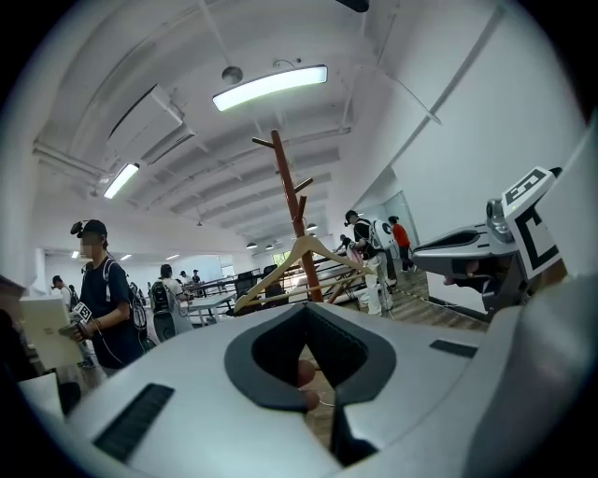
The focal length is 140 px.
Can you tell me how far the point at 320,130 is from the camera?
228.0cm

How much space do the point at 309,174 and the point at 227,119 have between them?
276.9cm

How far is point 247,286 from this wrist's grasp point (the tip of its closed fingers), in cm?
300.6

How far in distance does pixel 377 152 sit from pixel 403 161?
63.1cm

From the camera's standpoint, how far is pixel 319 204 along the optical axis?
16.326 ft

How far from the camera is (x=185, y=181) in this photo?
7.676 ft

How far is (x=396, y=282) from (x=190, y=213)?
5.791 meters

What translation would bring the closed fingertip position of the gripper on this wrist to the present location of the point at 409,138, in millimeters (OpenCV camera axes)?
(1335, -1280, 1158)

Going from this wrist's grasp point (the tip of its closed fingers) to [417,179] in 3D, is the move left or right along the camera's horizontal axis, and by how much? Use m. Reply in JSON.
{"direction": "right", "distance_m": 1.492}

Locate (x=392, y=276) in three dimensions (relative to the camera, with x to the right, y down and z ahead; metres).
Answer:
(2.043, 0.874, 2.755)

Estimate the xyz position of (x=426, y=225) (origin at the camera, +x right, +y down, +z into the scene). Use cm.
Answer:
(167.3, -16.3, 151.2)

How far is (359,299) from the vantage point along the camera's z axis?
2.378 m

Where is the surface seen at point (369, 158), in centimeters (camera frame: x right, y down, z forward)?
(130.4, -151.4, 232.2)

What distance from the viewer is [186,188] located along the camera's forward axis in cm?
251.3

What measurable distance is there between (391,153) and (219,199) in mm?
4212

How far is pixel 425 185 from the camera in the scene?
1342 mm

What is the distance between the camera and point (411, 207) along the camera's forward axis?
5.583 ft

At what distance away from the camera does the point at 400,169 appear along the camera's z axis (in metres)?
1.672

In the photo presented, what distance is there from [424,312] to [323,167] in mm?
4034

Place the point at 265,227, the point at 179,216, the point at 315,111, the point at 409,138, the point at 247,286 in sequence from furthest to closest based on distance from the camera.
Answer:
the point at 265,227
the point at 179,216
the point at 247,286
the point at 315,111
the point at 409,138

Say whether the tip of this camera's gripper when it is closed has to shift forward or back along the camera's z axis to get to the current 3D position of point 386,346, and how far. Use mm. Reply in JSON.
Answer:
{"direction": "back", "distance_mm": 61}

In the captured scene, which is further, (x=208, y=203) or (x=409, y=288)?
(x=208, y=203)

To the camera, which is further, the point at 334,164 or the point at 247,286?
the point at 334,164

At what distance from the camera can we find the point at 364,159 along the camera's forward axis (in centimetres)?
248.7

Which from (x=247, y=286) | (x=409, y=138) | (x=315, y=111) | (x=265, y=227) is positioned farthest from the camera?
(x=265, y=227)

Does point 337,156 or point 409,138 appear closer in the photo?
point 409,138

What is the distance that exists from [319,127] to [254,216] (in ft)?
11.505
